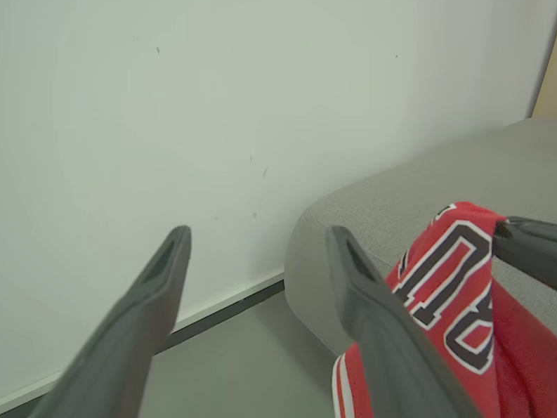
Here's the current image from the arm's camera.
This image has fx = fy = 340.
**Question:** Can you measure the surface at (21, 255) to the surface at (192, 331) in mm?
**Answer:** As the crow flies, the surface at (21, 255) to the surface at (192, 331) is 394 millimeters.

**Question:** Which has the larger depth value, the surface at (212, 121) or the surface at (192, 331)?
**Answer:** Between the surface at (212, 121) and the surface at (192, 331), the one lying at greater depth is the surface at (192, 331).

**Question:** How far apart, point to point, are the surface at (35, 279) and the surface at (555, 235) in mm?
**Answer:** distance from the surface at (35, 279) to the surface at (555, 235) is roughly 633 millimeters

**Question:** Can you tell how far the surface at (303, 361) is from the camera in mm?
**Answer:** Measured from the camera, the surface at (303, 361) is 716 millimeters away.

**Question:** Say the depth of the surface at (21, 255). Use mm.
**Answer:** The camera's distance to the surface at (21, 255) comes out to 486 millimeters.

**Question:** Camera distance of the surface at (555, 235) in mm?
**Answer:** The distance from the camera to the surface at (555, 235) is 170 millimeters.

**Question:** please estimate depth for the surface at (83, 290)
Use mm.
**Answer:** The image puts the surface at (83, 290) at a depth of 568 millimeters.

